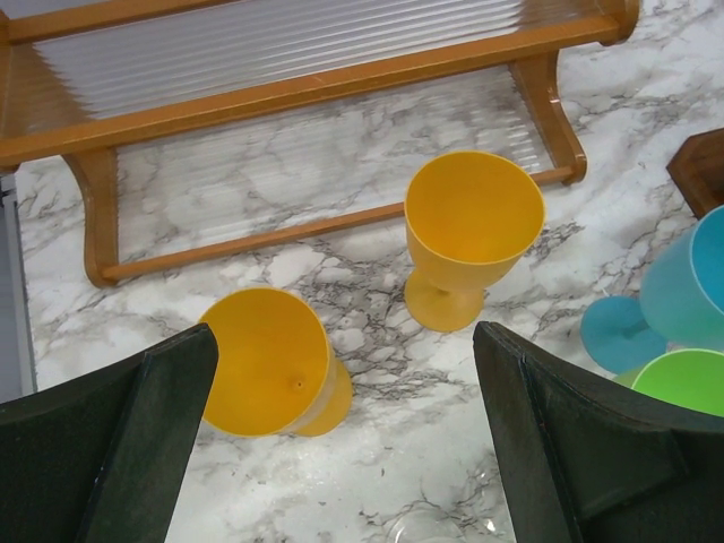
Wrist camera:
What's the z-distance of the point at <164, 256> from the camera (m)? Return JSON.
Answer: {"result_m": 0.426}
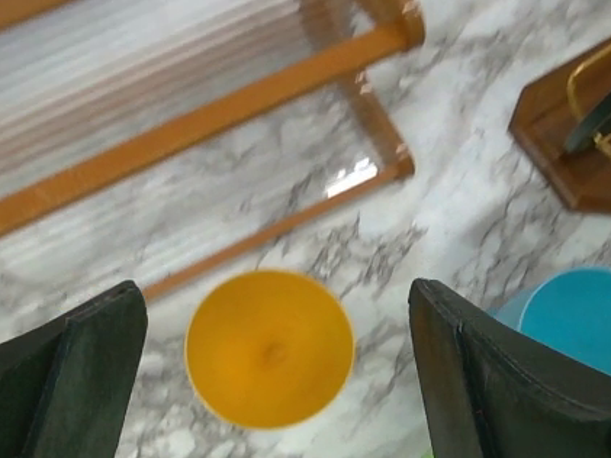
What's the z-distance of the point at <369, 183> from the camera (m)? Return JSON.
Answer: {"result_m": 0.459}
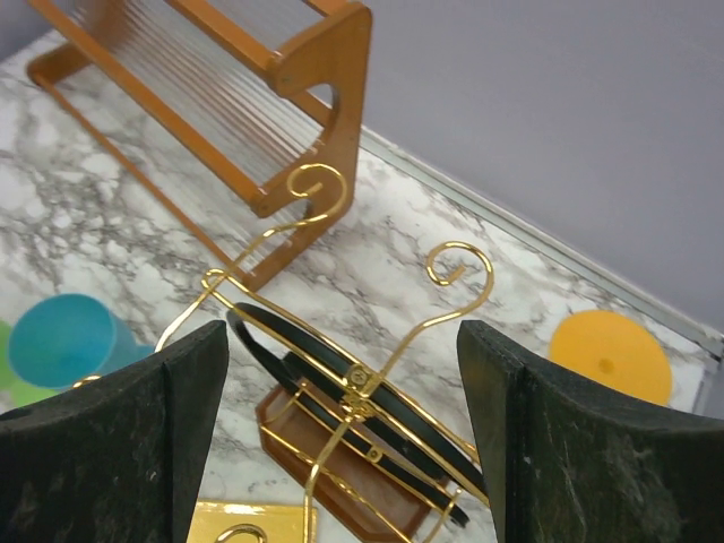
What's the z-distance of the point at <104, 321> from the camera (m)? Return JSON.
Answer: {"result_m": 0.406}
